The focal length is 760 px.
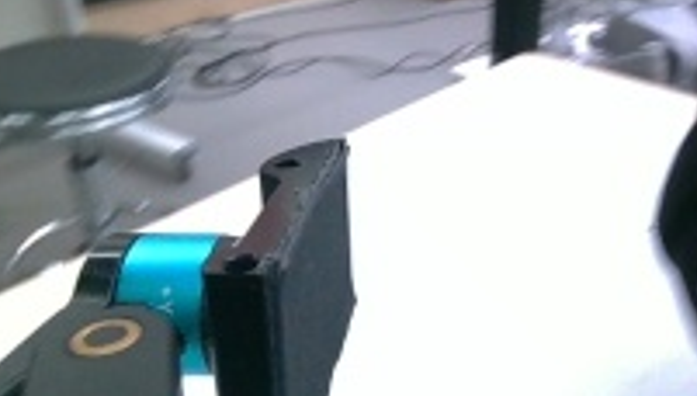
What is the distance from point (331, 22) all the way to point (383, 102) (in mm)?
774

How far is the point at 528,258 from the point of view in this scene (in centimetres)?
45.2

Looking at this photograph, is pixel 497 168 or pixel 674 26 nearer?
pixel 497 168

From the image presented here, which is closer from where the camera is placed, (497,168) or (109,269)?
(109,269)

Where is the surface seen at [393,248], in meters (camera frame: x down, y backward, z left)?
(0.031, -0.470, -0.029)

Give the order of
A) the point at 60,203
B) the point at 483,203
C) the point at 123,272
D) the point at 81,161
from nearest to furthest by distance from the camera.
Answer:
the point at 123,272 → the point at 483,203 → the point at 81,161 → the point at 60,203

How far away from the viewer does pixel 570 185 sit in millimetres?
522

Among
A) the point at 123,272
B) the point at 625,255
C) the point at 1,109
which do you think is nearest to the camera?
the point at 123,272

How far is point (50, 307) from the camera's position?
0.446 meters

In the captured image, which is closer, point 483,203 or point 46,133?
point 483,203

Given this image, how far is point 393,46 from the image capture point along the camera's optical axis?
103.06 inches

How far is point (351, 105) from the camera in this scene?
2.181 metres

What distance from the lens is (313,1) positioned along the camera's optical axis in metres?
3.103

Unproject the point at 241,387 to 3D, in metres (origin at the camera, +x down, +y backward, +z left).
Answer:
(0.019, -0.078, 0.010)

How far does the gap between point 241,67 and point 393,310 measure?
2144mm

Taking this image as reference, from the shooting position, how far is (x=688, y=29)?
189.6 centimetres

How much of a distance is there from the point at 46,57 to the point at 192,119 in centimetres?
92.1

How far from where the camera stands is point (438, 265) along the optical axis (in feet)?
1.479

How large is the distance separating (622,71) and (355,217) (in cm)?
174.5

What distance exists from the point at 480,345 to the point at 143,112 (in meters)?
0.851

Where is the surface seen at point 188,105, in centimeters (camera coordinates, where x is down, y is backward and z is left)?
(-26.3, -221.7, 44.3)

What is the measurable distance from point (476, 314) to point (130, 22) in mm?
2517

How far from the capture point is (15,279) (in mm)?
1538
